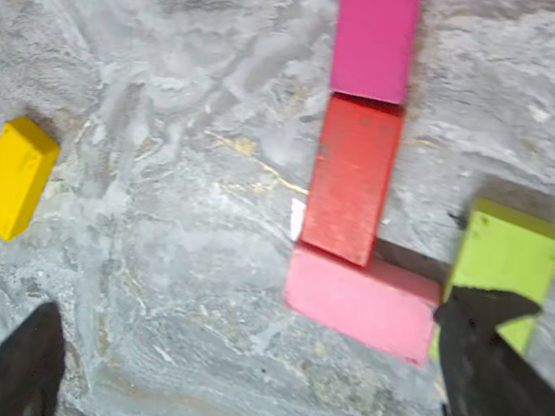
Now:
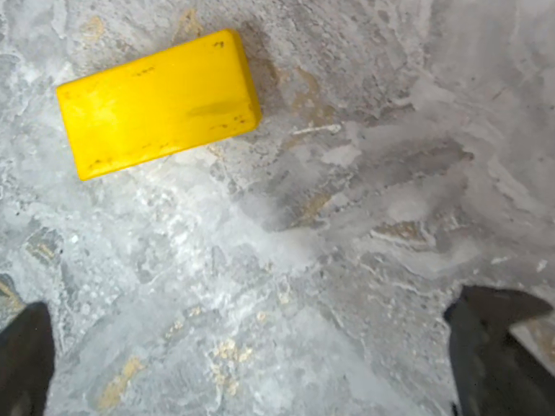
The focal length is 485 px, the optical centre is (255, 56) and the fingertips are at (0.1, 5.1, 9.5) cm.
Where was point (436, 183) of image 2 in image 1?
[140, 110]
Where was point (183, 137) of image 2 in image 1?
[23, 185]
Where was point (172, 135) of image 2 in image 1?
[25, 187]
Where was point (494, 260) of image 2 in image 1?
[189, 125]
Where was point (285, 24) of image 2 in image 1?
[38, 94]
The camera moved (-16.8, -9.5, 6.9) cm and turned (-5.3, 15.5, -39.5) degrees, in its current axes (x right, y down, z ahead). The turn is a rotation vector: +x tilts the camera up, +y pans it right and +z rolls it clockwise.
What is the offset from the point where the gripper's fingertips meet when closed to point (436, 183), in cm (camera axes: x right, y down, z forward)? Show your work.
Match in image 1: (140, 110)
Lens distortion: small
Without the rotation = (140, 110) rotated by (5.3, -15.5, 39.5) degrees = (5, -70)
Disparity in x = 5 - 436 = -431 px
Pixels from centre = 5 - 255 = -250 px
Depth = (focal length * move right - pixels from centre * move ahead) / disparity = (485 * (-16.8) - (-250) * 6.9) / (-431) = (-8148 - (-1725)) / (-431) = -6423 / (-431) = 14.9 cm
Right of the camera ~ 5.6 cm
Down from the camera ~ 3.7 cm
Offset = (right, down, depth) - fingertips = (5.6, 3.7, 14.9) - (0.1, 5.1, 9.5) = (5.5, -1.4, 5.4) cm
Would closing now pinch that exact spot? no
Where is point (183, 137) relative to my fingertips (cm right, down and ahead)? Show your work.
Match in image 1: (23, 185)
Lens distortion: small
Without the rotation = (23, 185) rotated by (5.3, -15.5, 39.5) degrees = (-178, -98)
Disparity in x = -178 - 183 = -361 px
Pixels from centre = -178 - 255 = -433 px
Depth = (focal length * move right - pixels from centre * move ahead) / disparity = (485 * (-16.8) - (-433) * 6.9) / (-361) = (-8148 - (-2987.7)) / (-361) = -5160.3 / (-361) = 14.3 cm
Right of the camera ~ -2.1 cm
Down from the camera ~ 2.2 cm
Offset = (right, down, depth) - fingertips = (-2.1, 2.2, 14.3) - (0.1, 5.1, 9.5) = (-2.2, -2.9, 4.8) cm
Would closing now pinch that exact spot? no
